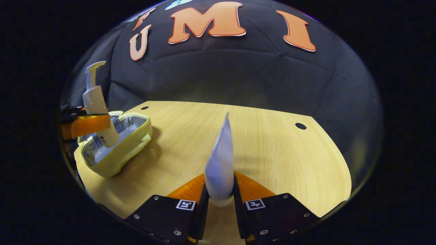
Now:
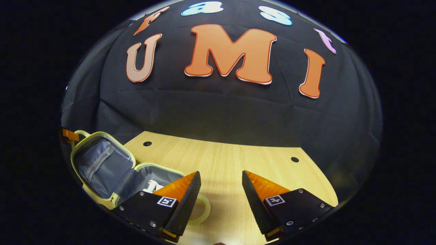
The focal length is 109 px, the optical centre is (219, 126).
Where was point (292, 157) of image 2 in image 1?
[298, 123]
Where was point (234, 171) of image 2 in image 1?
[210, 126]
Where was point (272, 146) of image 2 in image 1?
[272, 109]
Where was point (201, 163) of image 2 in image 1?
[181, 118]
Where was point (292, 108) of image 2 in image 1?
[282, 58]
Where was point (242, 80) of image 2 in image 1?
[215, 36]
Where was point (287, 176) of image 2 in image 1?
[282, 142]
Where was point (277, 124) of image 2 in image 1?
[270, 77]
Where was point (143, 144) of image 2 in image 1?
[141, 108]
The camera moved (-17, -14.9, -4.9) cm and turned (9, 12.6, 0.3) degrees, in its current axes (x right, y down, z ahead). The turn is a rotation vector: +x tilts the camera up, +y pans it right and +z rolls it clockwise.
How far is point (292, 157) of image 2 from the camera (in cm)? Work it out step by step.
Match in image 1: (298, 123)
Lens distortion: too large to triangulate
Estimated depth: about 48.7 cm
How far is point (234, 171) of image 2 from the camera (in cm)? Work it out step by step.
Match in image 1: (210, 126)
Lens distortion: too large to triangulate
Estimated depth: about 40.7 cm
